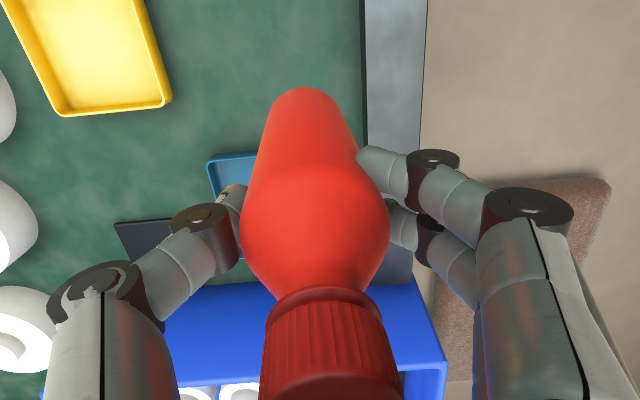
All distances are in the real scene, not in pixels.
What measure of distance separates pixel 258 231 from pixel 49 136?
17.04 inches

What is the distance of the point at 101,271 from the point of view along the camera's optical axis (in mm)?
81

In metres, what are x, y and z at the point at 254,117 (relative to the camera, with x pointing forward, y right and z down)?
(0.383, -0.077, -0.097)

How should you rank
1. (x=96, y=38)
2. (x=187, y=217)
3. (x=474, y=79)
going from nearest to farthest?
(x=187, y=217), (x=96, y=38), (x=474, y=79)

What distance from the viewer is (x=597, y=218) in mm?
1196

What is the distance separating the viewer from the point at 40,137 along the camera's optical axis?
0.390 m

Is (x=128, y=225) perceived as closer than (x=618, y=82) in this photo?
Yes

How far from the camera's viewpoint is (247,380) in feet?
1.220

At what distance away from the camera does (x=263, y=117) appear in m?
0.384

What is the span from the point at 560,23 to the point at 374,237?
1260 millimetres

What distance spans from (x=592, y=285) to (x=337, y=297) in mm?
1974

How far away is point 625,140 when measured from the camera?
1.174 m

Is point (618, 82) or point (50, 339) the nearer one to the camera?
point (50, 339)

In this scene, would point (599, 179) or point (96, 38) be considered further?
point (599, 179)

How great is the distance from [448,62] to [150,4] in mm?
942

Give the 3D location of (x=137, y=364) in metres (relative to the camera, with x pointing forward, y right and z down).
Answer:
(0.060, -0.034, 0.030)

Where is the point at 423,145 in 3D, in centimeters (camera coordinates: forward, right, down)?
(116.7, 37.1, -19.5)

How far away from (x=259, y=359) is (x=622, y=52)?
4.512ft

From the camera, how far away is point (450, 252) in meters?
0.100

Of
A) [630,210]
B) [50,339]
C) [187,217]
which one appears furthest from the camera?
[630,210]

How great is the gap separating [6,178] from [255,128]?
0.329 meters

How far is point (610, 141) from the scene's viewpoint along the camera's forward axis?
1175 millimetres

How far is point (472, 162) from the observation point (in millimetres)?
1204
